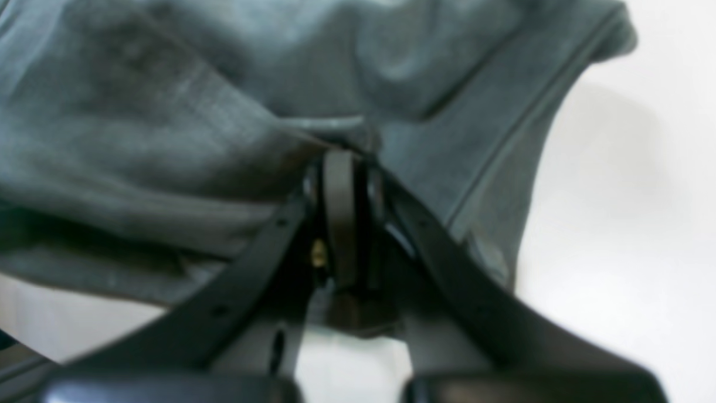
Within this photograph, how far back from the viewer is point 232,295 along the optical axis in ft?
0.200

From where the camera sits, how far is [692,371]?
0.333 ft

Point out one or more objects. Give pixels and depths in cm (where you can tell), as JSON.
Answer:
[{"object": "t-shirt", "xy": [155, 104]}, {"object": "white table", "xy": [642, 222], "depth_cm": 10.6}]

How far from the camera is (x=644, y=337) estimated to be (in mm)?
105

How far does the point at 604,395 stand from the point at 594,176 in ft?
0.304

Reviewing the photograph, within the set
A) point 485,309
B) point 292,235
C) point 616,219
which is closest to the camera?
point 485,309

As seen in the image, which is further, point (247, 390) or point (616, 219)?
point (616, 219)

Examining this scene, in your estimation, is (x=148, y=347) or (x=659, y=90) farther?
(x=659, y=90)

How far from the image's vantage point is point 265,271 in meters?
0.067

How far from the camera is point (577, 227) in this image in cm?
10.9

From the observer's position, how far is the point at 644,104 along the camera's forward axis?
0.106m

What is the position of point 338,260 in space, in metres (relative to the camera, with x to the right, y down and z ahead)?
(-0.006, 0.018, 0.097)

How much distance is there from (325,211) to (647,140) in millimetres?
108

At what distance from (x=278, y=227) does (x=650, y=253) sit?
0.393 ft

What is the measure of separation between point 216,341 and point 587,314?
0.116 m

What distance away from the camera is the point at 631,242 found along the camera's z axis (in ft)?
0.350

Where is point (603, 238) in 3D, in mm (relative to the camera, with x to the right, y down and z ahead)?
(82, 12, 108)

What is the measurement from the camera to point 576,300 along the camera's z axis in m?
0.109
